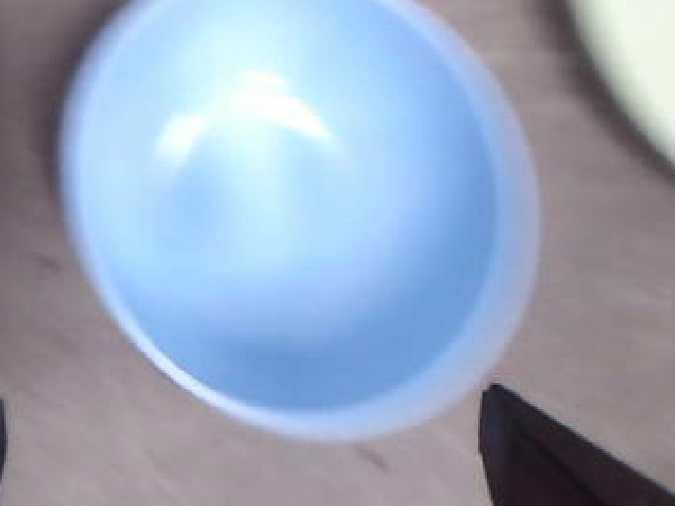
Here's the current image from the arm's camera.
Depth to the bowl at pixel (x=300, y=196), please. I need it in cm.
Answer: 29.0
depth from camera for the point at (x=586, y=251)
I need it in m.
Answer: 0.343
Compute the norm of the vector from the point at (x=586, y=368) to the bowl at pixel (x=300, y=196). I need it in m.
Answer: 0.128
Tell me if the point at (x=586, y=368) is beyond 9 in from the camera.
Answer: Yep.
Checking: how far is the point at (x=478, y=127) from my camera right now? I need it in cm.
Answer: 28.5
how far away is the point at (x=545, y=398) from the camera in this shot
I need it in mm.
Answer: 324
